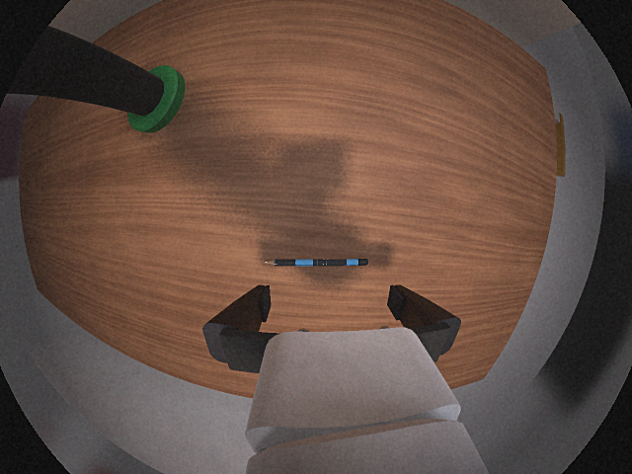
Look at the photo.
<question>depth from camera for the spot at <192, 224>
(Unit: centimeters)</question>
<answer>Approx. 22.1 cm.</answer>
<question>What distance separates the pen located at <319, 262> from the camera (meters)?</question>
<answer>Approx. 0.225 m.</answer>
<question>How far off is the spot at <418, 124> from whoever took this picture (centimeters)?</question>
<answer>Approx. 19.3 cm.</answer>
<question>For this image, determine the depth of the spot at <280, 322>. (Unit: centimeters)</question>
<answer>Approx. 25.4 cm.</answer>
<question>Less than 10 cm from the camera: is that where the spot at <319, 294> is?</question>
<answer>No.</answer>
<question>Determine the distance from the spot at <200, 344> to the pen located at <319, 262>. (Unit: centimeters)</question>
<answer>Approx. 23.5 cm.</answer>
